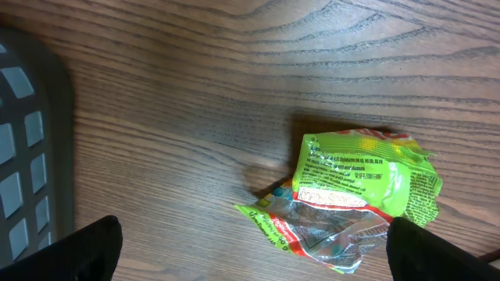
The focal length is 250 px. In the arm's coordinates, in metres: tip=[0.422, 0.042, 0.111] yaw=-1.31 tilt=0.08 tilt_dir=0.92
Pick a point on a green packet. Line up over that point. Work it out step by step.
Green packet: at (365, 182)
Spot straight below the gripper: (257, 126)
Error right in the picture ≈ 0.072 m
Error up in the picture ≈ -0.018 m
Picture right, in the arm's axes = (cos(yaw), sin(yaw)) = (cos(-1.31), sin(-1.31)) = (0.258, -0.966)
Picture up, in the arm's axes = (-sin(yaw), cos(yaw)) = (0.966, 0.258)
Move = error right * picture right + error up * picture up = 0.072 * (0.258, -0.966) + (-0.018) * (0.966, 0.258) = (0.001, -0.074) m
Target = tip + move = (0.422, 0.042) + (0.001, -0.074) = (0.423, -0.032) m
Distance to move = sqrt(0.001^2 + (-0.074)^2) = 0.074 m
Lined up already (within 0.02 m)? 0.074 >= 0.02, so no
